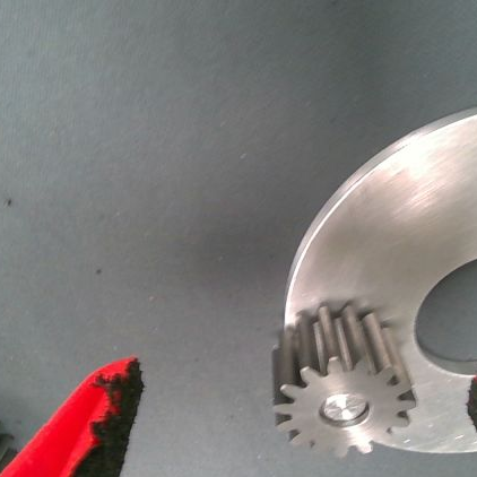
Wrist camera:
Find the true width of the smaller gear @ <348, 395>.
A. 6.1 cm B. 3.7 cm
B

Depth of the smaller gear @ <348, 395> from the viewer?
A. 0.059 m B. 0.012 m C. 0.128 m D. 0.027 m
C

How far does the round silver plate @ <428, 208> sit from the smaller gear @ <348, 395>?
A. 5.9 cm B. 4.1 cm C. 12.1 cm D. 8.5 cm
A

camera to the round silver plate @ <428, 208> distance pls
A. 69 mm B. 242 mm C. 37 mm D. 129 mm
D

